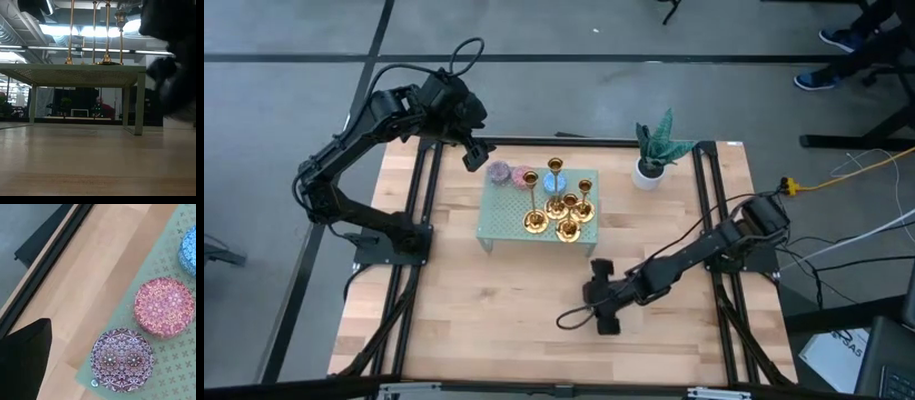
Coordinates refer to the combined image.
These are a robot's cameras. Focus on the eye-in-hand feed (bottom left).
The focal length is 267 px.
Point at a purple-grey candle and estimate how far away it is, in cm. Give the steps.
Location: (122, 357)
Edges: (122, 328), (122, 392)
Size in the image = 392 − 328 = 64 px
Actual size ≈ 6.1 cm
Depth = focal length × actual size / size in the image = 267 × 6.1 / 64 = 25.4 cm
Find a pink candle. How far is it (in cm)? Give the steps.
Location: (165, 304)
Edges: (134, 307), (194, 307)
Size in the image = 194 − 134 = 60 px
Actual size ≈ 6.2 cm
Depth = focal length × actual size / size in the image = 267 × 6.2 / 60 = 27.6 cm
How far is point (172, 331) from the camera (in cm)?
27.0
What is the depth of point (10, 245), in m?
1.511
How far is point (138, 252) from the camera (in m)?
0.497
